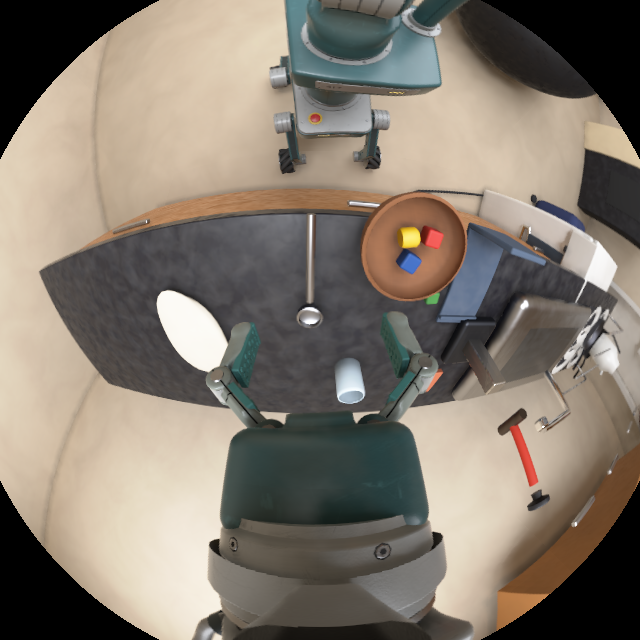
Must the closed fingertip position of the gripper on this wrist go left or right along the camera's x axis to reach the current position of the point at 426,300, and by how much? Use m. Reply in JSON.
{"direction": "right", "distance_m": 0.215}

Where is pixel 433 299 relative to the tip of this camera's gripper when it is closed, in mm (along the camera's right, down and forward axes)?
(229, -45, 272)

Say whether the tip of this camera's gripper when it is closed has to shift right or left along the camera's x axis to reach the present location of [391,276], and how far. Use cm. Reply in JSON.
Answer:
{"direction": "right", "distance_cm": 13.9}

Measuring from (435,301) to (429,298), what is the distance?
0.060 ft

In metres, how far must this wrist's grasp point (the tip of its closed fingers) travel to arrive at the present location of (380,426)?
0.073

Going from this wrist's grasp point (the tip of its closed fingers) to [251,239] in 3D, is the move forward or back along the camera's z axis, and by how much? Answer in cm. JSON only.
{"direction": "forward", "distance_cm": 22.7}

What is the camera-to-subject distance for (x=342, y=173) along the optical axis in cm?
98.1

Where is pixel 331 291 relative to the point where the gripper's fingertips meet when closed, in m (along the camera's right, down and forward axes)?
(0.023, -0.060, 0.301)

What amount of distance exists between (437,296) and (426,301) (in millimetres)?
25

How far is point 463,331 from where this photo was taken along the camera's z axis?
0.457 metres

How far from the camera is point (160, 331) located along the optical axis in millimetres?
479

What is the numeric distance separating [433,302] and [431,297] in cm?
1.5

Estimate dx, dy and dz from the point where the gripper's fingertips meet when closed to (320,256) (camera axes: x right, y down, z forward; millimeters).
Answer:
(1, -117, 253)

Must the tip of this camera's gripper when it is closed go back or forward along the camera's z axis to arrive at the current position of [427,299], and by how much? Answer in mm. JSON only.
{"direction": "forward", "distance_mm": 274}

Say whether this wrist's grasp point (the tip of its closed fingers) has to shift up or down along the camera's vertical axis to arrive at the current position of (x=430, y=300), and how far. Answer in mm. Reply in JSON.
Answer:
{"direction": "up", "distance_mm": 43}

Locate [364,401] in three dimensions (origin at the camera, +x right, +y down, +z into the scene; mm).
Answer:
(155, 284, 704)

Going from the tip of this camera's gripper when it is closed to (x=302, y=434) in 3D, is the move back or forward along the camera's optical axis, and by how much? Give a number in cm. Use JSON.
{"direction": "back", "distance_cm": 6.5}

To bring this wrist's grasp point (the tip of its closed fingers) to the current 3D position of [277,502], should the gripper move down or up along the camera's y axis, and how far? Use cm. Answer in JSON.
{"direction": "down", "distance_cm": 4.1}

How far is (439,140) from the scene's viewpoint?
0.800 m

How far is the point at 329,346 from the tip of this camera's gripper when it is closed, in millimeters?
405
